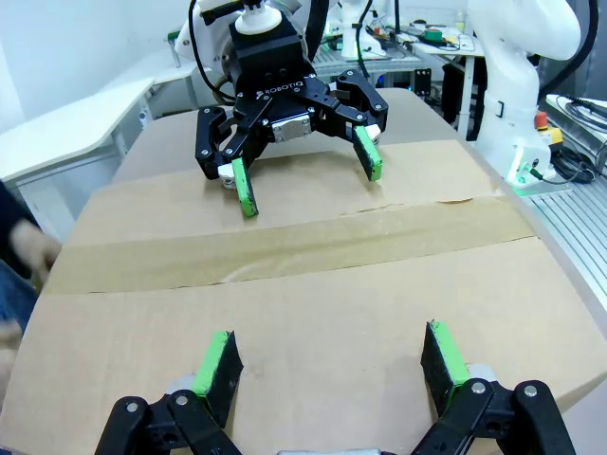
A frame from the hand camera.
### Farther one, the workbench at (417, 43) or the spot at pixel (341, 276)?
the workbench at (417, 43)

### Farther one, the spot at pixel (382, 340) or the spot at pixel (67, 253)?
the spot at pixel (67, 253)

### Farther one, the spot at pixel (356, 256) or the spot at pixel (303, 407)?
the spot at pixel (356, 256)

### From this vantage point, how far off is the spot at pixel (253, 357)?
around 14.5 cm

